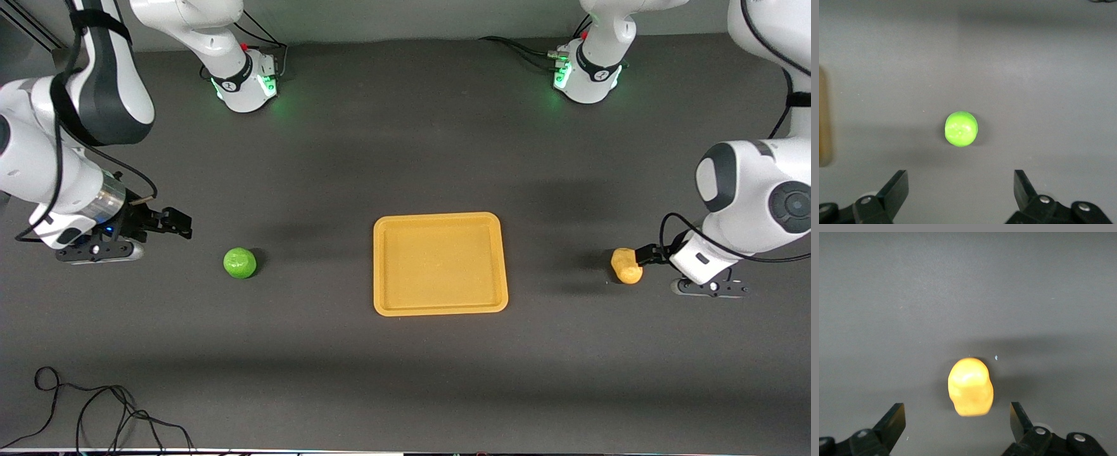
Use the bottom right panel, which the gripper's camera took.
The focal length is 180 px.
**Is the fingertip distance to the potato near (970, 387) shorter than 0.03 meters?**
no

